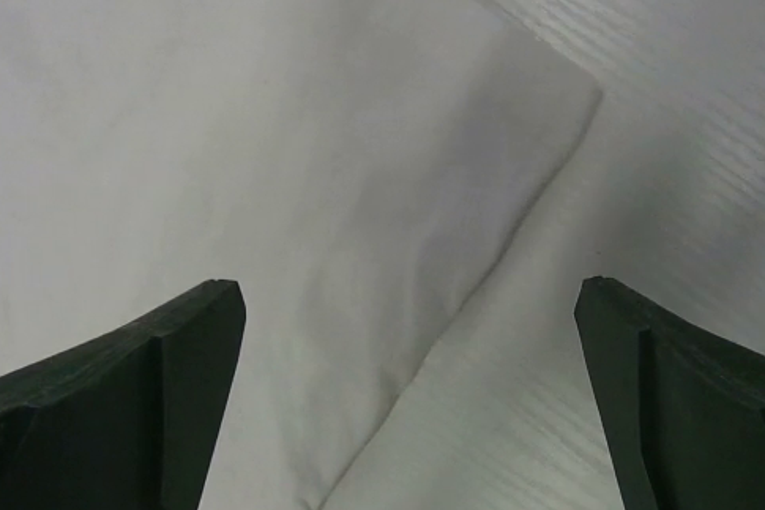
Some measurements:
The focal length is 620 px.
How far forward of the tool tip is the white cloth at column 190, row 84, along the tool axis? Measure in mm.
78 mm.
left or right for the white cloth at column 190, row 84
Left.
